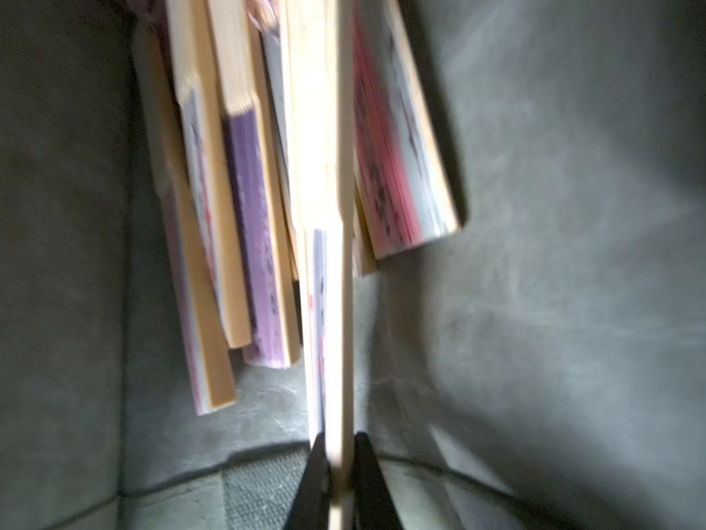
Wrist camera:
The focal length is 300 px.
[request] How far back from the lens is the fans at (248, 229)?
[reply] 0.129 m.
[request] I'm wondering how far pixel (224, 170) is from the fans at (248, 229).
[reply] 0.026 m.
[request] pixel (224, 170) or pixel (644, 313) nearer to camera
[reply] Pixel (644, 313).
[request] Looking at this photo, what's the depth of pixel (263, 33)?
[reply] 0.124 m.
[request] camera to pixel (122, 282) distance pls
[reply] 0.149 m.
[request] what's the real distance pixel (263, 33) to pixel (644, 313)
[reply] 0.158 m.
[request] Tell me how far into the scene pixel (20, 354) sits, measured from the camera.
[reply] 0.103 m.
